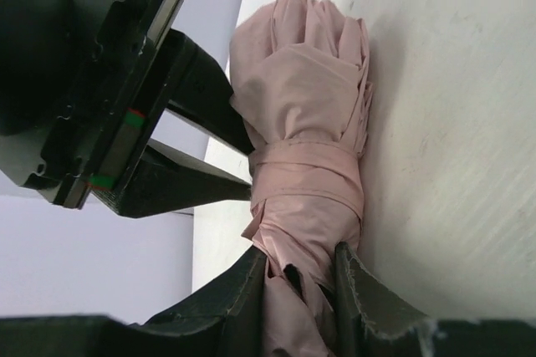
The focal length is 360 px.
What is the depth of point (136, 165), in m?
0.13
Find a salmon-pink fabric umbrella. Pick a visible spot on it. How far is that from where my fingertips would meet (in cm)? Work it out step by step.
Where the fingertips would meet: at (305, 246), depth ≈ 14.9 cm
Salmon-pink fabric umbrella: at (298, 52), depth ≈ 13.2 cm
Ahead = object depth - fingertip depth = 13.2 - 14.9 = -1.7 cm
Right of the fingertips ≈ -0.2 cm
Down from the fingertips ≈ -7.3 cm
Straight-line distance = √(ahead² + right² + down²) = √((-1.7)² + (-0.2)² + (-7.3)²) = 7.5 cm
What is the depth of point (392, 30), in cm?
15.5
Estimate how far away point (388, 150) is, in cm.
14.7
